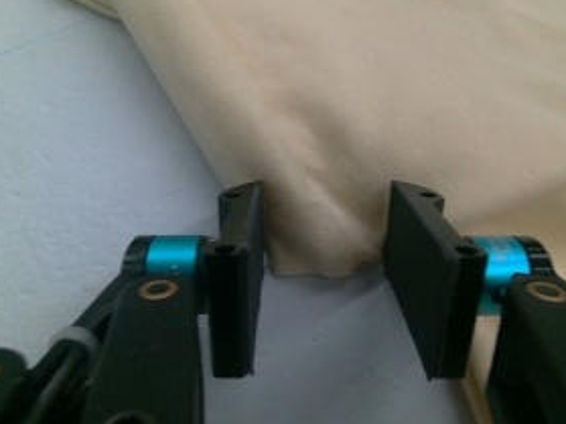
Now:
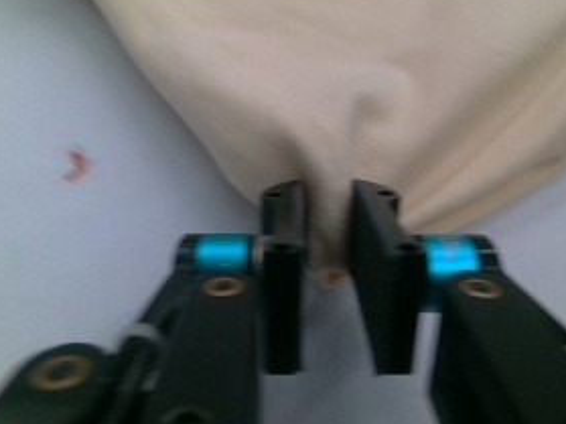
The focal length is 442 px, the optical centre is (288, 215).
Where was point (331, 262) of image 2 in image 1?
moved
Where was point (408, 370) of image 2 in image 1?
on the gripper
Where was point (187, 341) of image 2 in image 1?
on the gripper
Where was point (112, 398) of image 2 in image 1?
on the gripper
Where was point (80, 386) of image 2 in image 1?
on the gripper
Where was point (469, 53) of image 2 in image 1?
out of view
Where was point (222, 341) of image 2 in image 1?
on the gripper
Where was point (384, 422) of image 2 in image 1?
out of view
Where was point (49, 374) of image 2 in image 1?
on the gripper
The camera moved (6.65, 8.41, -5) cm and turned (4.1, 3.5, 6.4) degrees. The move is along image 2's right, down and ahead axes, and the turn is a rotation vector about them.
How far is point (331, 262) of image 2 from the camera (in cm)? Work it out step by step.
Match in image 1: it moved, so can't triangulate
Depth by eye ≈ 10.1 cm
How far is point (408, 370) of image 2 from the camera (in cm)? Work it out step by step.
Match in image 1: it moves with the camera, so can't triangulate
Depth by eye ≈ 8.0 cm
